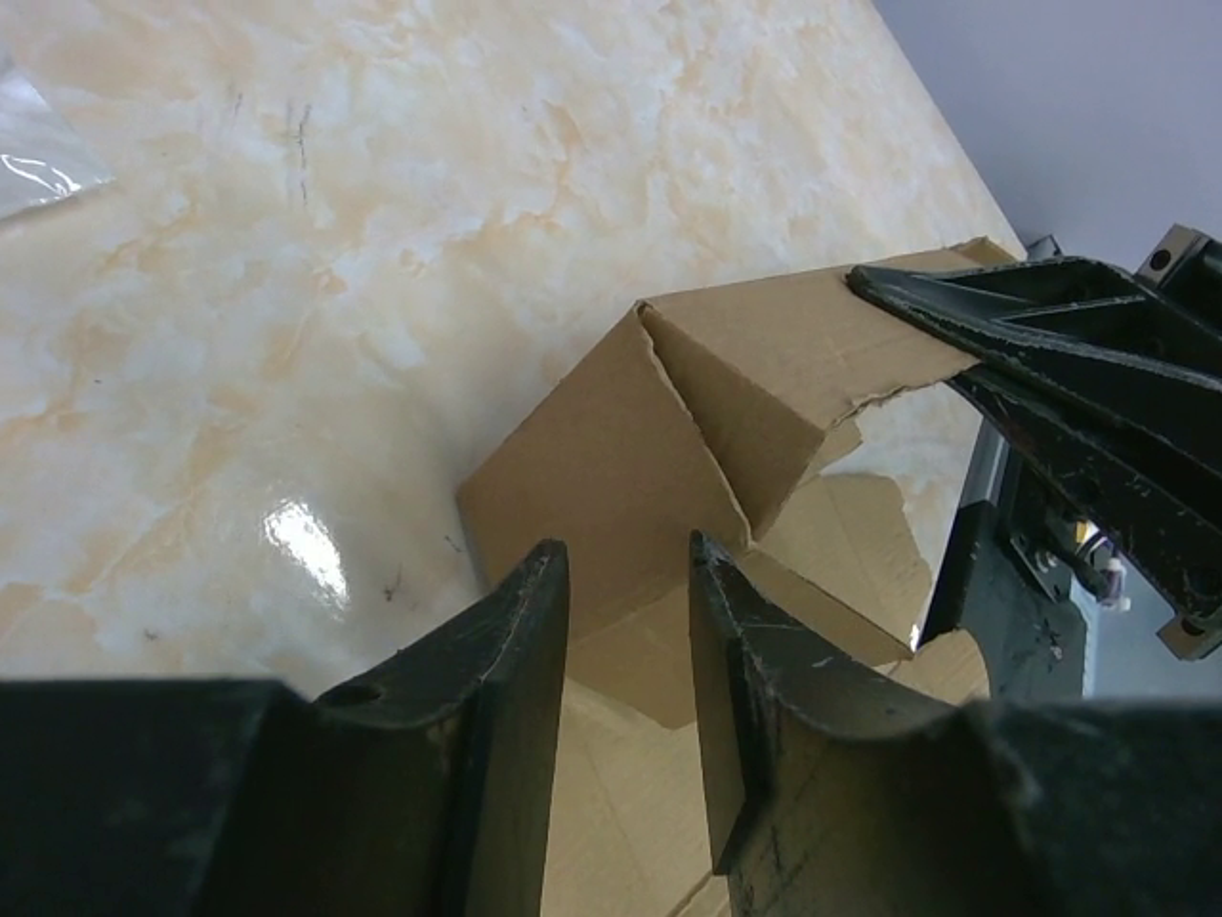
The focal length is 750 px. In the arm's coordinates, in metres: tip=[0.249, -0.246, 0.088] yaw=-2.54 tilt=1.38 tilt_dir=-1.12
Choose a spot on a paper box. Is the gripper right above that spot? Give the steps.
Paper box: pixel (701, 419)
Where the gripper would land: (458, 626)
Gap right in the picture ≈ 0.004 m
Gap up in the picture ≈ 0.024 m
Picture right, in the arm's axes = (cos(yaw), sin(yaw)) = (cos(-2.54), sin(-2.54)) = (-0.824, -0.566)
Picture up, in the arm's axes = (-sin(yaw), cos(yaw)) = (0.566, -0.824)
Move = gap right × picture right + gap up × picture up = 0.004 × (-0.824, -0.566) + 0.024 × (0.566, -0.824) = (0.010, -0.022) m
Goal = tip + move = (0.249, -0.246) + (0.010, -0.022) = (0.259, -0.268) m
Length of the move = √(0.010² + (-0.022)²) = 0.024 m
Lined up (within 0.02 m)? 0.024 ≥ 0.02, so no
